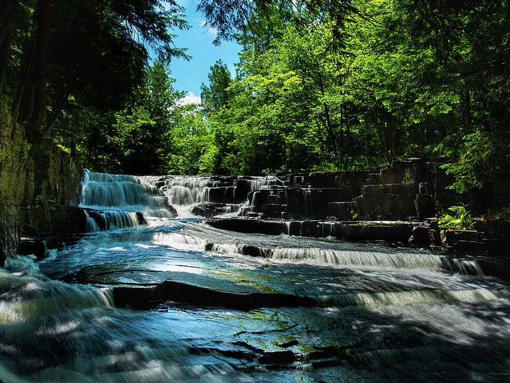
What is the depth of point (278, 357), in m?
3.232
